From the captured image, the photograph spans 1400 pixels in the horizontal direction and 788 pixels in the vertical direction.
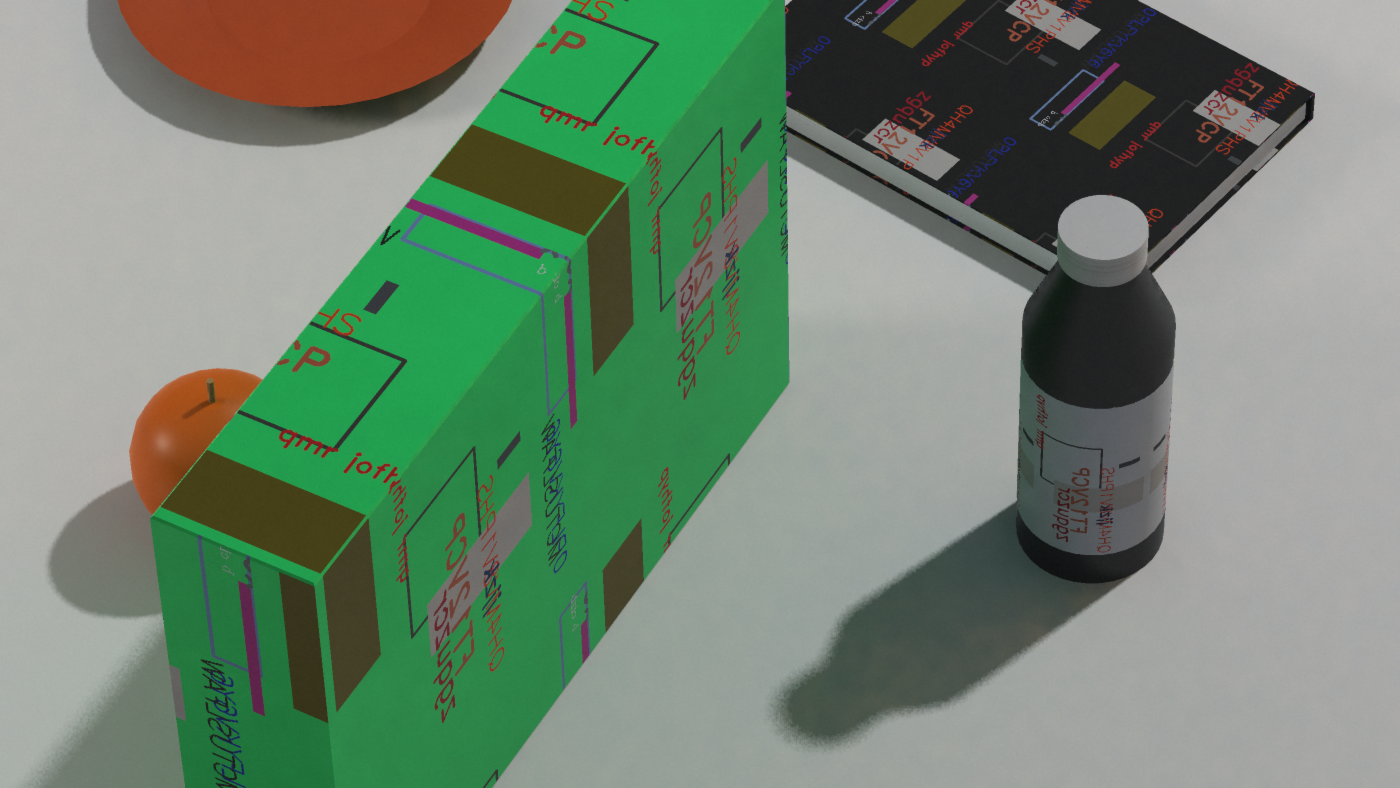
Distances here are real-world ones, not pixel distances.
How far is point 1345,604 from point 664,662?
236 millimetres

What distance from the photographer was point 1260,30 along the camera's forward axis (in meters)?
2.250

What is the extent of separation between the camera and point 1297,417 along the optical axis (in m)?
2.116

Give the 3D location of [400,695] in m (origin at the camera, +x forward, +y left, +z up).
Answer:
(1.905, 0.096, -0.096)

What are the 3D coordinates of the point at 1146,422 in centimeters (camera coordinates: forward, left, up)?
(201.2, -15.1, -1.0)

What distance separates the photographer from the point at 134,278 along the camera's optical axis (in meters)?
2.173

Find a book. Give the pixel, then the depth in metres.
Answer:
(1035,111), 2.203 metres

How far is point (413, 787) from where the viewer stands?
1943mm

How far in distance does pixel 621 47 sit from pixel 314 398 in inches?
7.18

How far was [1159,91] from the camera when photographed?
7.246ft

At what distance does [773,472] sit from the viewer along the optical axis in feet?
6.899

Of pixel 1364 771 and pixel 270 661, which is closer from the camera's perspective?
pixel 270 661

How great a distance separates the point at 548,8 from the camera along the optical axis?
226.5cm

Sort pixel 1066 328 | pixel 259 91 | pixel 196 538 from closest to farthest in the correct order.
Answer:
pixel 196 538 < pixel 1066 328 < pixel 259 91

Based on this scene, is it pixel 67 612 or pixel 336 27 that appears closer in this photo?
pixel 67 612

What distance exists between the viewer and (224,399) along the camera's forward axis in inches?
80.86

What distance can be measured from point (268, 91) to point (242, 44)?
39mm

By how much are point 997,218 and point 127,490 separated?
33.1cm
